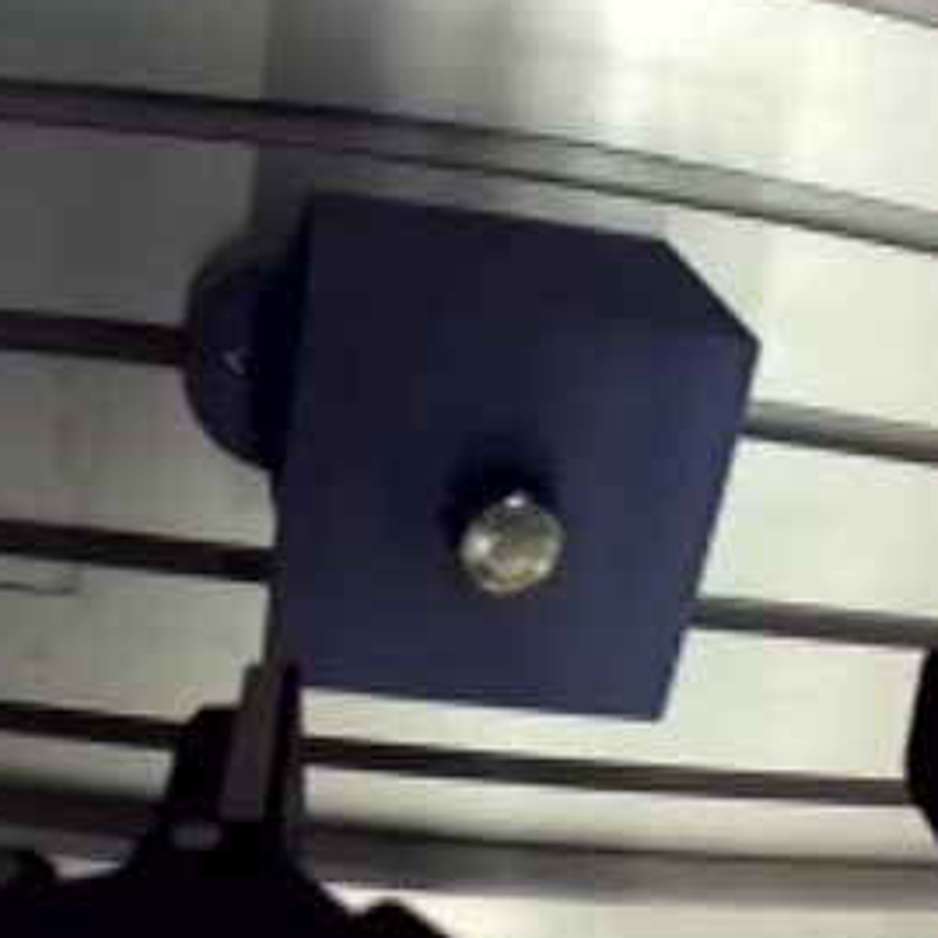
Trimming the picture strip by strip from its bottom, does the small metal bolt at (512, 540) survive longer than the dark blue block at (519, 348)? no
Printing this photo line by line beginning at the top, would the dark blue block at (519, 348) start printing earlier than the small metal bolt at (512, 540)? yes
